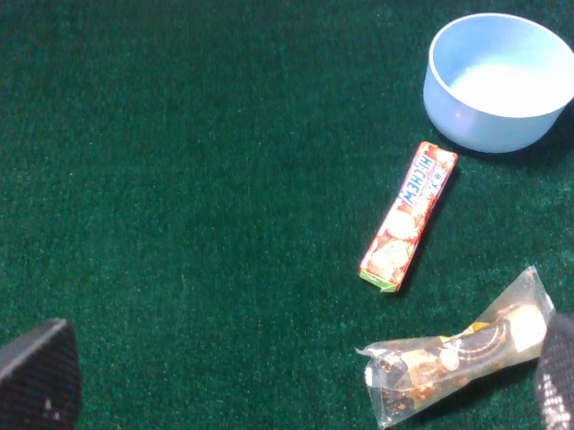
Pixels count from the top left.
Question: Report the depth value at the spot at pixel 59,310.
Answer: Approx. 384 mm.

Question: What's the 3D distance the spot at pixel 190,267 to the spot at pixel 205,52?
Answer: Approx. 222 mm.

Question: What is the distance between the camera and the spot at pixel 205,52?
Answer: Approx. 519 mm.

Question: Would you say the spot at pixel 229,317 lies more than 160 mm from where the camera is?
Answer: Yes.

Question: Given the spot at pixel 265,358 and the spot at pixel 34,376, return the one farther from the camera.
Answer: The spot at pixel 265,358.

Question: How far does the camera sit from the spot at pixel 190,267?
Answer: Approx. 401 mm.

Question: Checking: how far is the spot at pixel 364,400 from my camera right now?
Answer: Approx. 353 mm.

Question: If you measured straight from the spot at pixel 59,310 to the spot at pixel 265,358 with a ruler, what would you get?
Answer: Approx. 145 mm.

